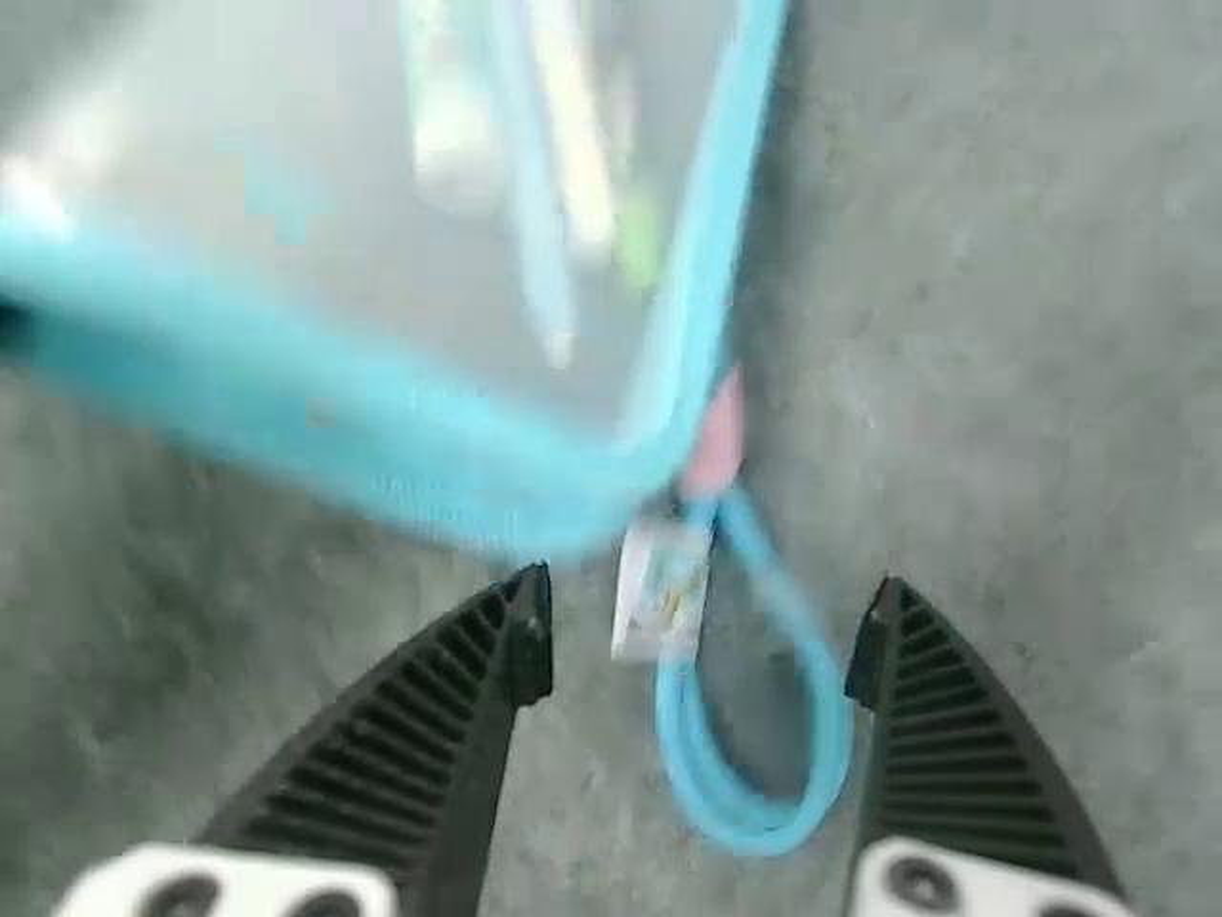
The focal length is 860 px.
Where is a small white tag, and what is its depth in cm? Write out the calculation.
Pixel: (659, 583)
Opposite edges: (654, 660), (669, 518)
Apparent size = √((669 − 654)² + (660 − 518)²) = 143 px
Actual size ≈ 3.6 cm
Depth = focal length × actual size ÷ apparent size = 860 × 3.6 ÷ 143 = 21.7 cm
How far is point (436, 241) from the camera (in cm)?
20.5
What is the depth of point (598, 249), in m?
0.206
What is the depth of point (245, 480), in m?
0.215
